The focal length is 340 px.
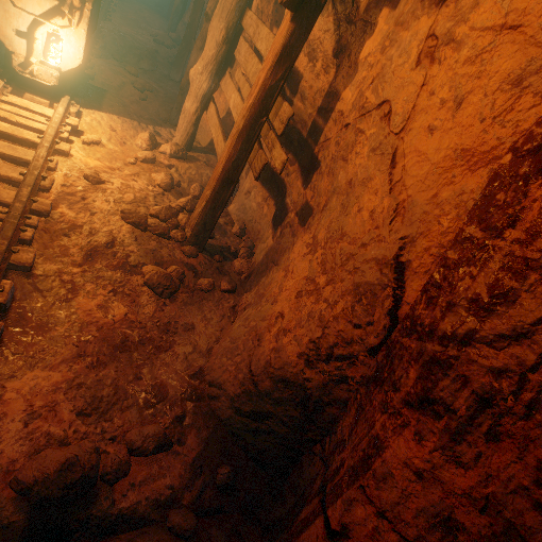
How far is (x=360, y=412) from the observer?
205 cm

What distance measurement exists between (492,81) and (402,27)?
1.15m

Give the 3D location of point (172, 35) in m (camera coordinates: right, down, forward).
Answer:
(-3.06, -7.32, 10.55)

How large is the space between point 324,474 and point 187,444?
3.46 feet

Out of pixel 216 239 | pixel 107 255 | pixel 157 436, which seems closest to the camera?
pixel 157 436

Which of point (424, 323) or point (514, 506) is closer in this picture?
point (514, 506)

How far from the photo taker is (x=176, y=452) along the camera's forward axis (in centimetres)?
247

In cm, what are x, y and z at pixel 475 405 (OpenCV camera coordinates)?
(83, 55, 139)

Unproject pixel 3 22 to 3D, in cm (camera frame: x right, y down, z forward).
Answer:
(-323, -300, 409)

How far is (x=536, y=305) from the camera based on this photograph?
4.25ft

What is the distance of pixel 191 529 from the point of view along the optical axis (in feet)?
7.05

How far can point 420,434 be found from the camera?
153 cm

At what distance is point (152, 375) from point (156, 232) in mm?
1723

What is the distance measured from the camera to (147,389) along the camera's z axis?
2.73m

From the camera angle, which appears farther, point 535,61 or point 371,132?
point 371,132

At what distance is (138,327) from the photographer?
10.5ft

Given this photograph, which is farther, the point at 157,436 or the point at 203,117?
the point at 203,117

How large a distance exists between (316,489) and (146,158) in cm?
484

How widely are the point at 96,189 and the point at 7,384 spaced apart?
2.48 m

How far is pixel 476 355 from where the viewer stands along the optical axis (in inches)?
55.6

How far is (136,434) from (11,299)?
151 cm

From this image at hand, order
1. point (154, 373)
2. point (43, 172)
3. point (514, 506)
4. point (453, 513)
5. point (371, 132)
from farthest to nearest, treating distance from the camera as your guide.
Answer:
point (43, 172) > point (154, 373) > point (371, 132) > point (453, 513) > point (514, 506)

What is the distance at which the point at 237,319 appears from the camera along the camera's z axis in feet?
11.5
